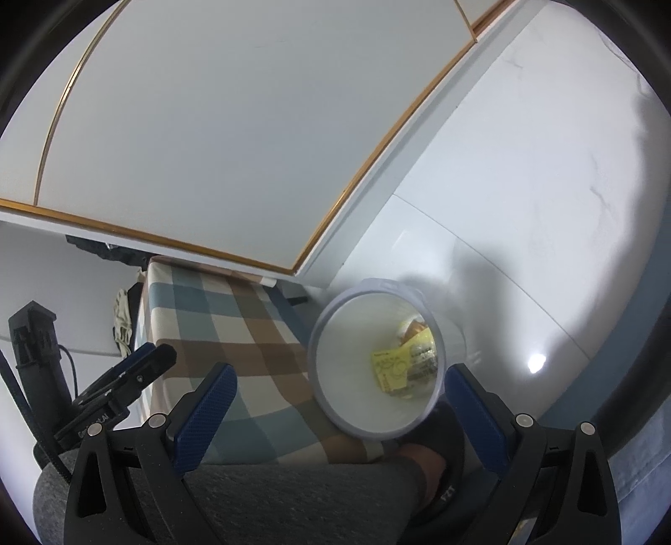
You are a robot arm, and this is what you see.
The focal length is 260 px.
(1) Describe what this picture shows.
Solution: A wide-angle view past black and blue gripper fingers shows a round bin with a yellow wrapper in it, standing on a shiny floor beside checked fabric and a white panel with gold-coloured trim.
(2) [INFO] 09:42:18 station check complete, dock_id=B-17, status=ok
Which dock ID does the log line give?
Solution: The log line gives the dock ID as B-17.
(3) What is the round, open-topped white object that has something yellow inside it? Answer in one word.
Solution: Bin
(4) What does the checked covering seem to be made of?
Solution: Woven fabric
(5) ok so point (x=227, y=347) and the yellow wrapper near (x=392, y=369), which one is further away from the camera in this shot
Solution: the yellow wrapper near (x=392, y=369)
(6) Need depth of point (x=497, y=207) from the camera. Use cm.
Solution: 43.2 cm
